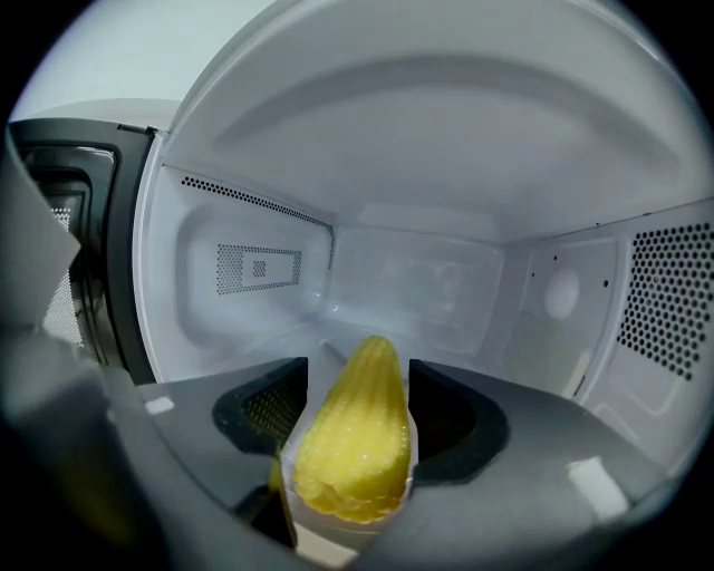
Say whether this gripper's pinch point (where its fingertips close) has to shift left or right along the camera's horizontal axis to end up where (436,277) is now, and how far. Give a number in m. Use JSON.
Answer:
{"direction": "right", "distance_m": 0.135}

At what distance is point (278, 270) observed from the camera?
238mm

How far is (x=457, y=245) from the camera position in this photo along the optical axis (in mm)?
238

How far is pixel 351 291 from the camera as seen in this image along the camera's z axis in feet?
1.015

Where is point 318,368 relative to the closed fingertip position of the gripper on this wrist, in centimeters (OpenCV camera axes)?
(-3.6, 4.7, 6.5)

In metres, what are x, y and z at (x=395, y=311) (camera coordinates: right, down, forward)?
(0.065, 0.057, 0.283)

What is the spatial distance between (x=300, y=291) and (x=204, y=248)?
0.171 meters

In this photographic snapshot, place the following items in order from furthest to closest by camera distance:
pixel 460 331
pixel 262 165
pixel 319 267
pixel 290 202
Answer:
pixel 319 267
pixel 460 331
pixel 290 202
pixel 262 165

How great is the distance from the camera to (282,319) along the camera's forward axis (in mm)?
241

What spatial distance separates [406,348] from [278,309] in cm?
20.4

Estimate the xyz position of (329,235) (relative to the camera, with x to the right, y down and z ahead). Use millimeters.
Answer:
(-50, -76, 293)

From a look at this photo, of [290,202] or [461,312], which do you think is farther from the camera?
[461,312]

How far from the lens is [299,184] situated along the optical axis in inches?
6.25

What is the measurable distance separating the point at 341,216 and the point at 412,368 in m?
0.232

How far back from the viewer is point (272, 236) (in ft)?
0.677

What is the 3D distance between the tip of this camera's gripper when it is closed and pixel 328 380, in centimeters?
7.5

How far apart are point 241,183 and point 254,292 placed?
13.6 cm

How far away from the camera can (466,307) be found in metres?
0.239

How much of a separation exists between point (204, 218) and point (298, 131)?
0.109m

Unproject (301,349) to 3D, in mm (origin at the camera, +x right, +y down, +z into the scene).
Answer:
(-72, 92, 201)

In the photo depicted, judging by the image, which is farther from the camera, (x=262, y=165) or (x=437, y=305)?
(x=437, y=305)

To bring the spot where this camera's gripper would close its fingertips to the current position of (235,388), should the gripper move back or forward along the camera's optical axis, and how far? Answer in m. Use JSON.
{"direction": "back", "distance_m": 0.057}

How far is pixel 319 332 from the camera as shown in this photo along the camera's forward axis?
24.7 cm

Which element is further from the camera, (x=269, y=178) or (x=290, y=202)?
(x=290, y=202)

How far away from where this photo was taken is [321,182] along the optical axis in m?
0.157

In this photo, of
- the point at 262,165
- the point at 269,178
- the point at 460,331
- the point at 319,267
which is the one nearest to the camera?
the point at 262,165

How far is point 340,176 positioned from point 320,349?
203mm
